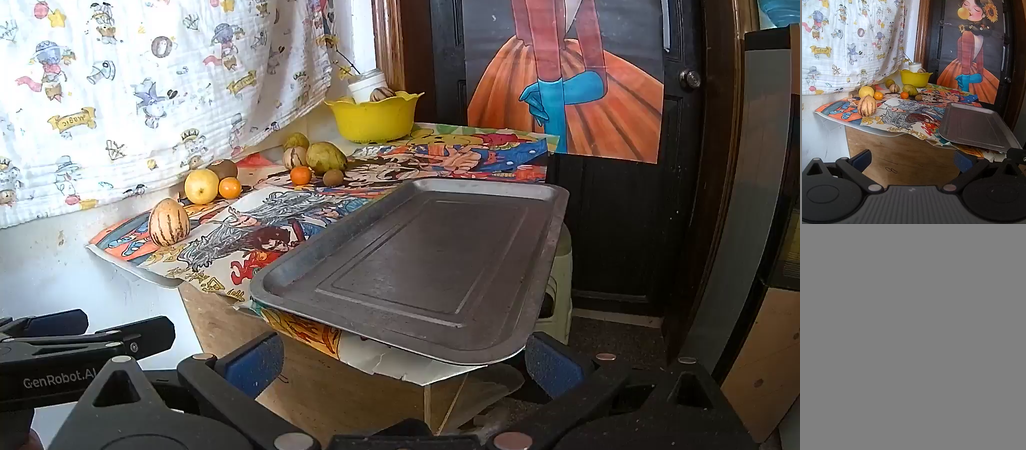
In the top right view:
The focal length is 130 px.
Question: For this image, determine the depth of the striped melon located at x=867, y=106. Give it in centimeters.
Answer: 29.2

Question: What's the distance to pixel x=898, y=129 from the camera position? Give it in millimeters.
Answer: 241

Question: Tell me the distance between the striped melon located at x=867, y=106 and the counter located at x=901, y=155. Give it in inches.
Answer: 8.0

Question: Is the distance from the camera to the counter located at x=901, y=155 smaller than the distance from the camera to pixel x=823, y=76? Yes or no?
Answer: No

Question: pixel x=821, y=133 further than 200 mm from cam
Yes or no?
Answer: Yes

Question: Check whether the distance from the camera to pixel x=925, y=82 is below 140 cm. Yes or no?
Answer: Yes

